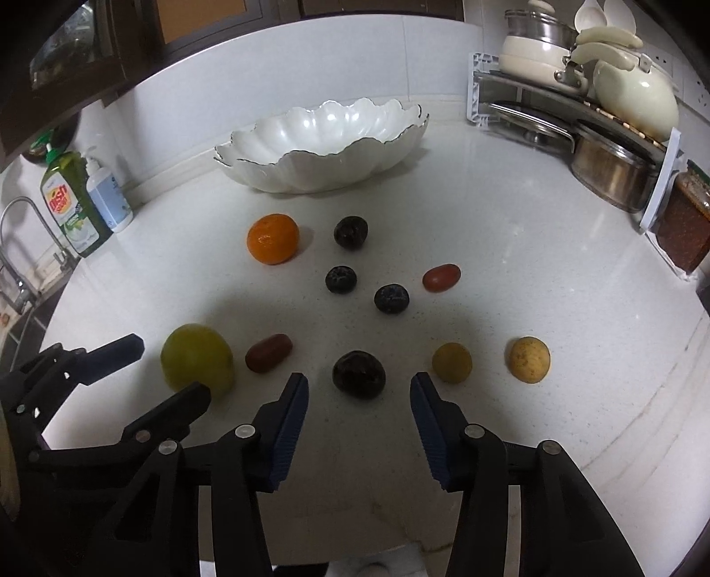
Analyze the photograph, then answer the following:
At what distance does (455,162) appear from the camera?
32.2 centimetres

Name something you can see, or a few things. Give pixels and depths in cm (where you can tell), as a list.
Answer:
- dark round fruit [359,374]: 13.4 cm
- sink tap [26,297]

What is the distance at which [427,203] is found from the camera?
0.850 feet

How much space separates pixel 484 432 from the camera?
0.071 metres

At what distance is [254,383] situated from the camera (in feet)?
0.523

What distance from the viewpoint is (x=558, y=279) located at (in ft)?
0.601

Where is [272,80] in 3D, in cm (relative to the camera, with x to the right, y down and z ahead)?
(-15.3, -39.7, 34.2)

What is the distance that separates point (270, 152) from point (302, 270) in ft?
0.908

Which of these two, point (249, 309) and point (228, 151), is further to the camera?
point (228, 151)

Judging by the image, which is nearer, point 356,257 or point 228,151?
point 356,257

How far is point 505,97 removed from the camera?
0.396 m

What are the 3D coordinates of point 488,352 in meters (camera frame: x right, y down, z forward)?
(0.080, 0.029, 0.155)

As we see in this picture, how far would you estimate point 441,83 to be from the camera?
406 mm

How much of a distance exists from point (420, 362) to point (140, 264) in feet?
1.146

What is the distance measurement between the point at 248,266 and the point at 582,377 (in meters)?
0.279

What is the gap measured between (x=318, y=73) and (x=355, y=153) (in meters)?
0.313

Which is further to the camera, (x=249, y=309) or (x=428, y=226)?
(x=428, y=226)

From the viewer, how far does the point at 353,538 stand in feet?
0.326
